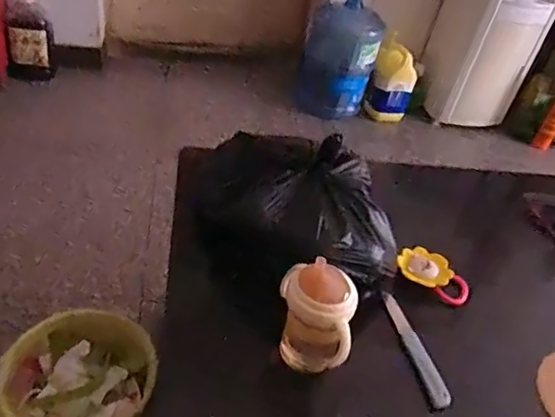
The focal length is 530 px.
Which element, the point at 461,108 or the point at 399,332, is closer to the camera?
the point at 399,332

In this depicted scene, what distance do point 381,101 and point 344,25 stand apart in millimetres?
331

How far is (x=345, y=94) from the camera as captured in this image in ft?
6.729

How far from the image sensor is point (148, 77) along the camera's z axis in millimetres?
2042

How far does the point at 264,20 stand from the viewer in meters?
2.121

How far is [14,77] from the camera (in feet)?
6.198

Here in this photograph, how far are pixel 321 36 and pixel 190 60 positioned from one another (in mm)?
528

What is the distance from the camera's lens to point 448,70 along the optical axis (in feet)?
6.982

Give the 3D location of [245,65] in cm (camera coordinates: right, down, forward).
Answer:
(-13.2, -57.5, 212.5)

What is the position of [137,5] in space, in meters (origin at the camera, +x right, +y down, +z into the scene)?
(-0.547, -0.791, 2.024)

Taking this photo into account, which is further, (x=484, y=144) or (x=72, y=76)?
(x=484, y=144)

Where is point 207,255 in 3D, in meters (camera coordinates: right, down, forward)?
(-0.109, 0.074, 0.818)

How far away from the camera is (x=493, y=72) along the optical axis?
209.4 centimetres

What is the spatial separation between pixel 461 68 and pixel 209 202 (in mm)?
1590

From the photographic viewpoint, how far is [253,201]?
80.2cm

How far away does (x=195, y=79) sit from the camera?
6.839 ft

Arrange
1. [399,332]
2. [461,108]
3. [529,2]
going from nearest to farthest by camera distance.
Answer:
[399,332] → [529,2] → [461,108]

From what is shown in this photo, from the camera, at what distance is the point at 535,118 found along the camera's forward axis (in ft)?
7.402

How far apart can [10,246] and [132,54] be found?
3.486 feet

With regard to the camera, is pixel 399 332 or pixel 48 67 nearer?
pixel 399 332

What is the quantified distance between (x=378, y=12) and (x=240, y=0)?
0.546 meters

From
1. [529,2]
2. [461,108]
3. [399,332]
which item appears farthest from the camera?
[461,108]

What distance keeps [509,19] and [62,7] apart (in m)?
1.643
